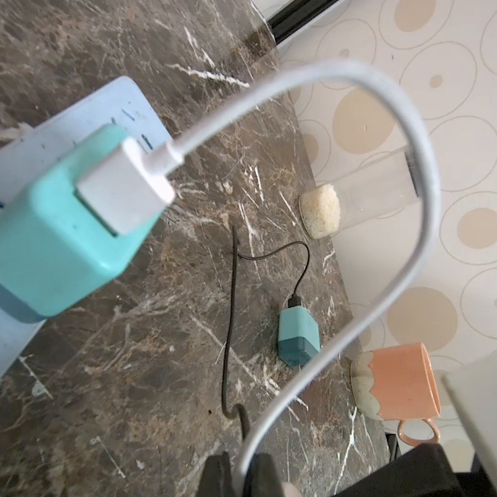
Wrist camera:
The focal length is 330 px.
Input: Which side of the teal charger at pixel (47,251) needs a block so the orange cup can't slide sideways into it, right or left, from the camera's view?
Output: right
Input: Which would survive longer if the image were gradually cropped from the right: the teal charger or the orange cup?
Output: the teal charger
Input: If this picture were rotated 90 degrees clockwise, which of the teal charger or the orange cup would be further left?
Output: the orange cup
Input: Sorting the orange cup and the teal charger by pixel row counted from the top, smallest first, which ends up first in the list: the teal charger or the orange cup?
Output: the teal charger
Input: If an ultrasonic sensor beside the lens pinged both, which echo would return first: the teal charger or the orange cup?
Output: the teal charger
